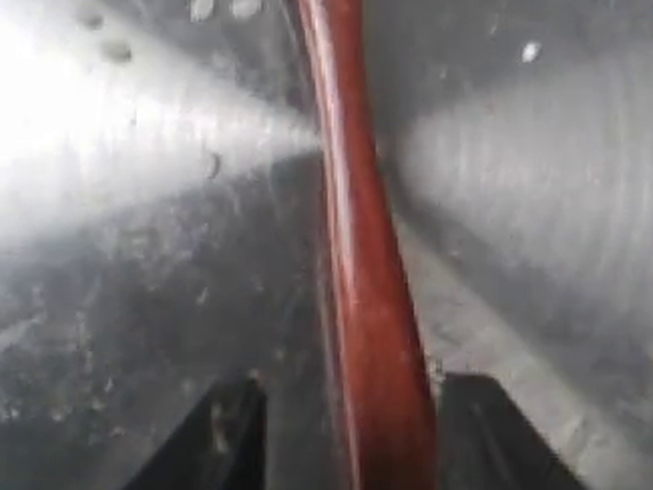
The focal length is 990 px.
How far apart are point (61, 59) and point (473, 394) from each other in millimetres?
88

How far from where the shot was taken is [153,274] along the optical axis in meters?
0.16

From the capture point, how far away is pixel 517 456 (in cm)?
9.6

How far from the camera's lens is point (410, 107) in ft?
0.53

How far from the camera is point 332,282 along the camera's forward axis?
150 mm

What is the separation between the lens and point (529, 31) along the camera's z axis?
16.4cm

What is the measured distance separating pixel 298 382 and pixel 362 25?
0.189 feet

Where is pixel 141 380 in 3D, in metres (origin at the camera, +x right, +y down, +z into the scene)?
(-0.029, 0.021, 0.157)

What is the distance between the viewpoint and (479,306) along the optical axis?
162 mm

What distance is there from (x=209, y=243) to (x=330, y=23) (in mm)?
40

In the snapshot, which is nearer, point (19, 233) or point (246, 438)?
point (246, 438)

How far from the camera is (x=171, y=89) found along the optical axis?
0.16m

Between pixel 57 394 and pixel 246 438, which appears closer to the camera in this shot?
pixel 246 438

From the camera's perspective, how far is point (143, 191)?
0.520 ft

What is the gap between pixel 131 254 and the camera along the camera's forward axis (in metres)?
0.16

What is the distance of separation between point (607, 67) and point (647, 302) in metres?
0.04

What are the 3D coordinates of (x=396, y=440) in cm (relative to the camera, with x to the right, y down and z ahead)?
(1.0, 2.7, 14.1)

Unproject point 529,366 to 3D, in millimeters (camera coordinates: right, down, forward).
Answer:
(33, 20, 162)

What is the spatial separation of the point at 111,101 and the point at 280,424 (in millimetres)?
58

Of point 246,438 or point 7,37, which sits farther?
point 7,37

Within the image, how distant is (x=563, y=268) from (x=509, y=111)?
2.8 centimetres
